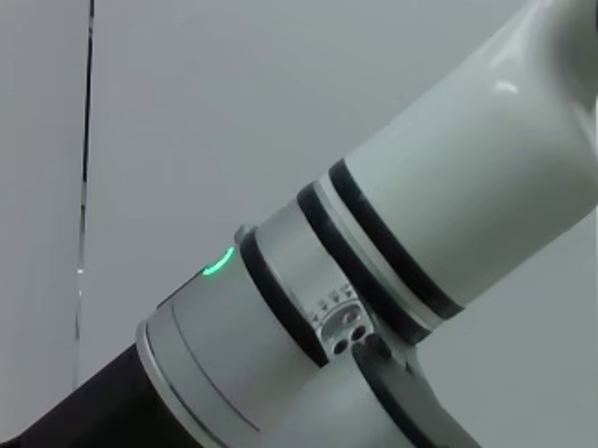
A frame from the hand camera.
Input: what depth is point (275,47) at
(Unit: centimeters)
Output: It's about 89.1 centimeters away.
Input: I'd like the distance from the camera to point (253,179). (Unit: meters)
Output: Close to 0.882 meters.
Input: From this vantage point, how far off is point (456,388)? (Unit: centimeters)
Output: I'd say 81.7 centimeters.
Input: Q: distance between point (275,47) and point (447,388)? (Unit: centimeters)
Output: Straight line: 29.7 centimeters.
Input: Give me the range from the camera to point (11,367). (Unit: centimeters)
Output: 82.0 centimeters.
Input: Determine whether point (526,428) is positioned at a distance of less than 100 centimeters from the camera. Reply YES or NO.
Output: YES
